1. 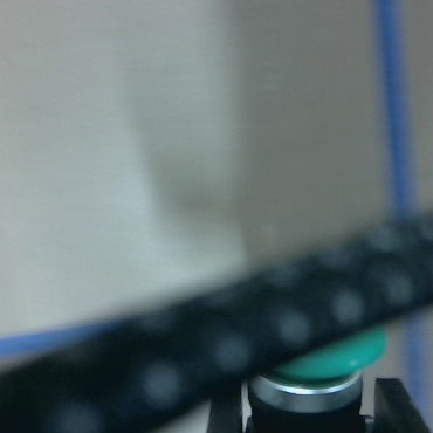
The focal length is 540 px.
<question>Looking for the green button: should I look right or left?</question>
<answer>Right.</answer>
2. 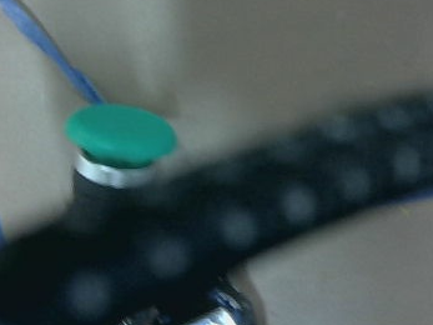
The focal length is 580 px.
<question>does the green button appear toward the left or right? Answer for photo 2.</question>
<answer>Left.</answer>
